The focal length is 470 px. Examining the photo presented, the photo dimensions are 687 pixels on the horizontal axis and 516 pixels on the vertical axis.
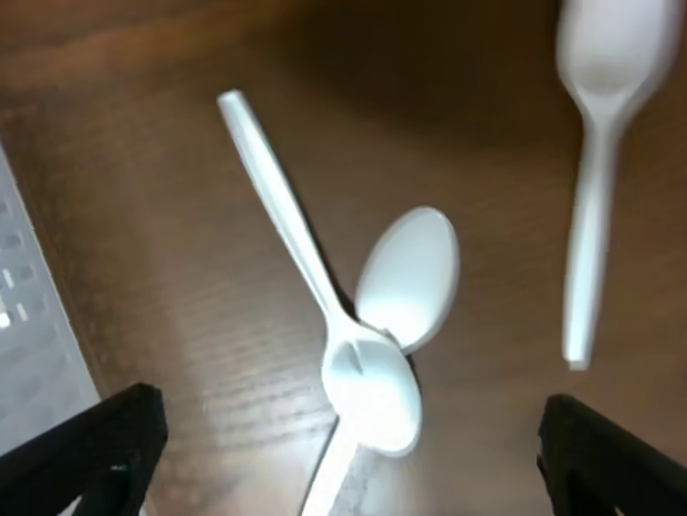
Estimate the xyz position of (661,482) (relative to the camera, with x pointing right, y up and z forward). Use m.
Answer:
(0.043, -0.030, 0.061)

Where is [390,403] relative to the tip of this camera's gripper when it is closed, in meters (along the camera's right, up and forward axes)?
(0.020, -0.031, 0.114)

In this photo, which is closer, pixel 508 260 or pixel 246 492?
pixel 508 260

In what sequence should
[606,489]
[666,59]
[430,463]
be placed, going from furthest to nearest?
[430,463], [666,59], [606,489]

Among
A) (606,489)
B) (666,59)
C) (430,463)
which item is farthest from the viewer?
(430,463)

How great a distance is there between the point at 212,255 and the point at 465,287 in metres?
0.109

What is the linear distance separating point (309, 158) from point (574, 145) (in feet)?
0.352

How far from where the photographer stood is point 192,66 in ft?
0.602

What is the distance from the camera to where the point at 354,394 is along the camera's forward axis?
0.683ft

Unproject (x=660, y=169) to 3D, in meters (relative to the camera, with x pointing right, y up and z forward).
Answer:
(0.130, 0.036, 0.187)

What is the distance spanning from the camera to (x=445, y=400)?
20.9 centimetres

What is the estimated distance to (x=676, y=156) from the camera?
0.186 metres

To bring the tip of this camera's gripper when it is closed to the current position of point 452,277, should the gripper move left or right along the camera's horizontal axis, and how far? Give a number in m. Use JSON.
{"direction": "right", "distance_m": 0.046}

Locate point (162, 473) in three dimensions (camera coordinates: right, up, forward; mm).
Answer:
(-85, -101, 218)

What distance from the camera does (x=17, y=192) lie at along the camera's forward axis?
0.634 feet

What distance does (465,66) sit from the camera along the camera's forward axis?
0.594ft

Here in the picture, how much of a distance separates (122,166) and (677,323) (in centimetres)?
24.6

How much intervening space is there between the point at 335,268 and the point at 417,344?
4.9cm

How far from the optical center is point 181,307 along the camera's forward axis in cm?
20.2

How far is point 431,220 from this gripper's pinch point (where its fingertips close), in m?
0.115

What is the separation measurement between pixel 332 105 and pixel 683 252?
0.160m

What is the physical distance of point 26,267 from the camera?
18.7 cm

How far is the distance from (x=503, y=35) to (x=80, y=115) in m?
0.171

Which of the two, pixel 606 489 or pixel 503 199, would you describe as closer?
pixel 606 489

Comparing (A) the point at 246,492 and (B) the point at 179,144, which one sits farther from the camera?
(A) the point at 246,492

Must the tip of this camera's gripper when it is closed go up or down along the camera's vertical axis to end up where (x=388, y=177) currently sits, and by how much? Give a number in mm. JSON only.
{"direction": "up", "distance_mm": 67}

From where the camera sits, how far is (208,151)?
19.0 cm
